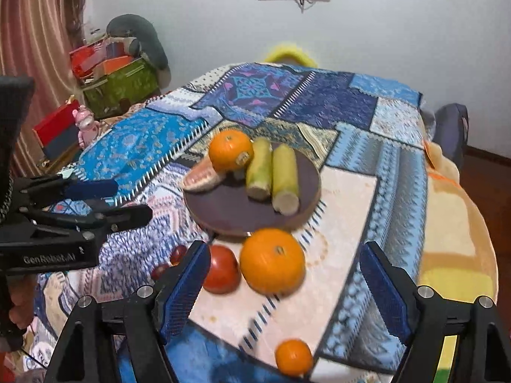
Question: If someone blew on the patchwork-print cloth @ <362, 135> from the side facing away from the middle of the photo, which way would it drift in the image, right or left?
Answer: left

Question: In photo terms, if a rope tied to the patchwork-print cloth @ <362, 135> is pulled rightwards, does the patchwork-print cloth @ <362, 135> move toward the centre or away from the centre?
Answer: away from the centre

